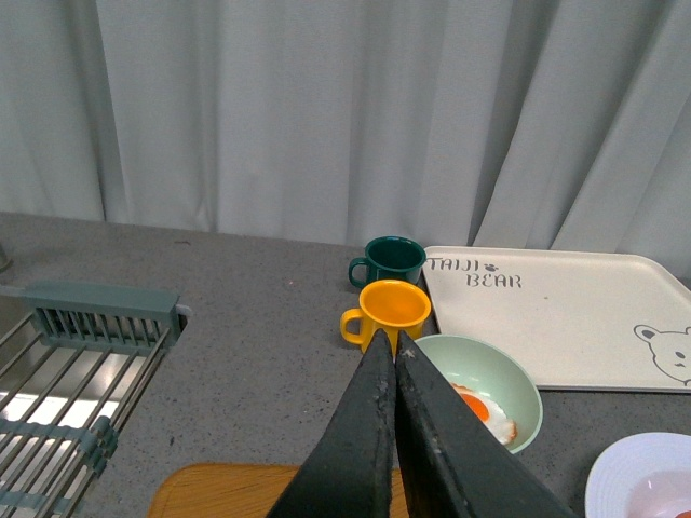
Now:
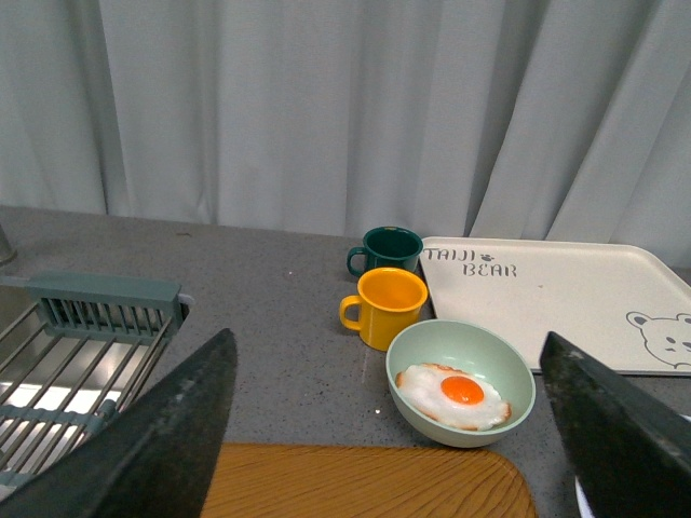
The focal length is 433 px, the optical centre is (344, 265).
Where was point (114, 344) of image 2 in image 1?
[111, 355]
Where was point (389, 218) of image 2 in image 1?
[391, 227]
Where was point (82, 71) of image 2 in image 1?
[80, 77]
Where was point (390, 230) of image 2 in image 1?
[392, 240]
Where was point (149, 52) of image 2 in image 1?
[148, 58]
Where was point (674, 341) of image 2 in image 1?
[683, 356]
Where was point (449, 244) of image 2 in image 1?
[453, 253]
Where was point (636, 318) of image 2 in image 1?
[644, 332]
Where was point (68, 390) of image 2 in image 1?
[65, 400]
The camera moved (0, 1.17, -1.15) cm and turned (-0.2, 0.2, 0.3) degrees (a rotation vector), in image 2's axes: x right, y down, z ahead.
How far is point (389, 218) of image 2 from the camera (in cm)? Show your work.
Same point in image 1: (391, 227)
Lens distortion: small
Without the rotation = (391, 227) rotated by (0.2, -0.2, -0.3) degrees = (389, 225)
Disparity in y = 225 - 218 = 7 px, too small to triangulate
Depth by eye ≈ 68.3 cm
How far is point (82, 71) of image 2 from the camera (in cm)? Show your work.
Same point in image 1: (80, 77)
Lens distortion: small
Without the rotation = (80, 77) rotated by (0.2, -0.2, -0.3) degrees = (77, 76)
Disparity in x = 77 - 82 = -5 px, too small to triangulate
Depth by eye ≈ 60.3 cm
